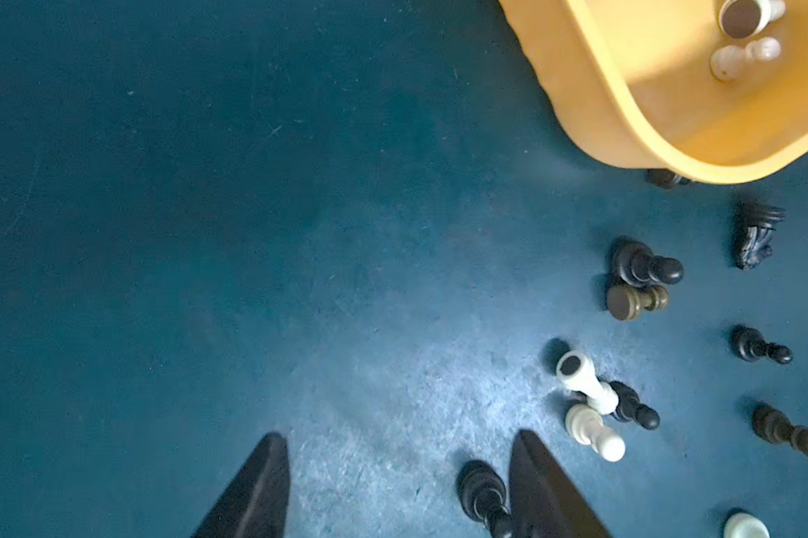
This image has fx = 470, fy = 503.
fingertip move to the dark pawn located at column 480, row 481: 3.6 cm to the right, then 10.8 cm down, then 7.1 cm forward
TCP lateral offset to the black pawn located at column 750, row 347: 17.4 cm to the right
the black pawn located at column 750, row 347 forward separation from the jaw tips along the gripper's pointing direction: 11.4 cm
